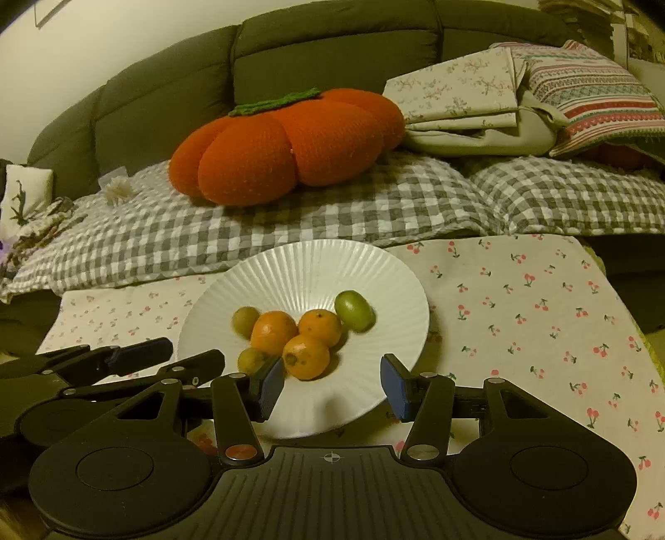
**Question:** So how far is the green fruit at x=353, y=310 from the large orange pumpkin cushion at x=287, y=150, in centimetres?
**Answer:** 19.9 centimetres

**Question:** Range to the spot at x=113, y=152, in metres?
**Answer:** 0.785 metres

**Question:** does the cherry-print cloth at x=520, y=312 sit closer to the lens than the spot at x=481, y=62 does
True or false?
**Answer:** true

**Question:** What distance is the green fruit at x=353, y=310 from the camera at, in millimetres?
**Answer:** 252 millimetres

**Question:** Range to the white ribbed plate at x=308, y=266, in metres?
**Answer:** 0.312 metres

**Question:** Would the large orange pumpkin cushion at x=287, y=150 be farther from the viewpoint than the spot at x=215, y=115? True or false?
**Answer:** false

